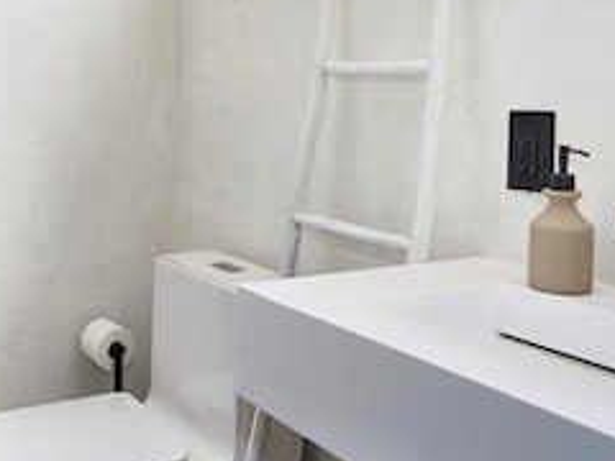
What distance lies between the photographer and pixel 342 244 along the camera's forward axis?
1.84 m

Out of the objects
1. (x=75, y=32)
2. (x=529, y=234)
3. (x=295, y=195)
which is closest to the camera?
(x=529, y=234)

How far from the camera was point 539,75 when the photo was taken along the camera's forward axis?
1.46 meters

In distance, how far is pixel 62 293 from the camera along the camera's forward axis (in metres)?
2.18

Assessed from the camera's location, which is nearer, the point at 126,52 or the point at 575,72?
the point at 575,72

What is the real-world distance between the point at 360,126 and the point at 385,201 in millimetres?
168

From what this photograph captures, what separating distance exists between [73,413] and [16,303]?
0.40 meters

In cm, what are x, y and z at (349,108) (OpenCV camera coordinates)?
(8, -27, 181)

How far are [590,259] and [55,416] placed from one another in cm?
115

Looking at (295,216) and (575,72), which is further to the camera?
(295,216)

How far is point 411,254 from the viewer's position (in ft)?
5.01

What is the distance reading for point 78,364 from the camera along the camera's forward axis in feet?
7.36

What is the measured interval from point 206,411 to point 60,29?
3.41ft

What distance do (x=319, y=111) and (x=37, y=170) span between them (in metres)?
0.83

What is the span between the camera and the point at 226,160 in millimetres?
2132

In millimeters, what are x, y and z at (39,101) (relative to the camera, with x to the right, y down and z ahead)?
(-709, -338, 2059)

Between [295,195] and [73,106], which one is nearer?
[295,195]

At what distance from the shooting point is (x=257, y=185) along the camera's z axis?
80.5 inches

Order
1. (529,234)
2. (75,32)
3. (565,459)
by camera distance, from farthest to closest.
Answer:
1. (75,32)
2. (529,234)
3. (565,459)

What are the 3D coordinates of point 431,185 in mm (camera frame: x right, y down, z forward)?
(207, -85, 1518)

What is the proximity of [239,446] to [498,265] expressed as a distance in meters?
0.70

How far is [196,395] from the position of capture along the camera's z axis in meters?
1.92

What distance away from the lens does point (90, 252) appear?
222cm
